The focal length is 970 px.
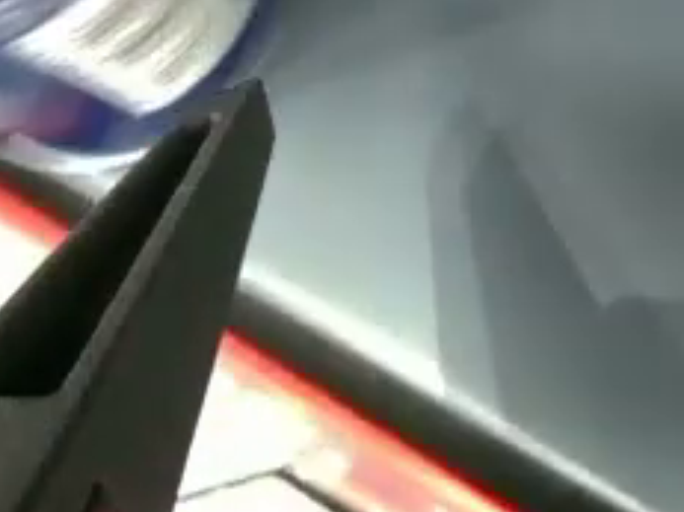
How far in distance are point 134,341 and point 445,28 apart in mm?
98

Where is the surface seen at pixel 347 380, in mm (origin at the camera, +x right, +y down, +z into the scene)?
(1, 20, 169)

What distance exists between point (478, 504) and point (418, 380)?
0.072 ft

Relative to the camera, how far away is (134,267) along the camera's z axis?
96 millimetres

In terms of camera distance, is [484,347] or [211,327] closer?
[211,327]

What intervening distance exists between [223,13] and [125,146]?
31 mm

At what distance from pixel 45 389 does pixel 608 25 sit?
111 mm

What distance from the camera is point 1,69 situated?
0.492 feet

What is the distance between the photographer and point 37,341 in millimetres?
92

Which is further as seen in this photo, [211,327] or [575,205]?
[575,205]

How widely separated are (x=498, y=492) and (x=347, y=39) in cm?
8.3

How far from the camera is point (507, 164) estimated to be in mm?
164

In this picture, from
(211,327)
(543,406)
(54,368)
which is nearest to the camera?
(54,368)

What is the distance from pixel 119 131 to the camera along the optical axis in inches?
6.92

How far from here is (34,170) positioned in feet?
0.658

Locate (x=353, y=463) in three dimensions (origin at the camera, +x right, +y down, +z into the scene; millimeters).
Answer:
(3, 36, 178)

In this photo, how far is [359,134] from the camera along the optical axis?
6.85 inches

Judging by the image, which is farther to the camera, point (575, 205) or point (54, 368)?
point (575, 205)

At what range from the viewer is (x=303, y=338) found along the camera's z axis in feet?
0.567

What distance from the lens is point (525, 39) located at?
16.6 cm

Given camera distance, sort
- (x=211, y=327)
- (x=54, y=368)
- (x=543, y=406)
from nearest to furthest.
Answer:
(x=54, y=368)
(x=211, y=327)
(x=543, y=406)

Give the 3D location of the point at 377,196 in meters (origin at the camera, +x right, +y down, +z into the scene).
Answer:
(0.006, -0.010, 0.171)

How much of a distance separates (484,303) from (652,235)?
0.098ft
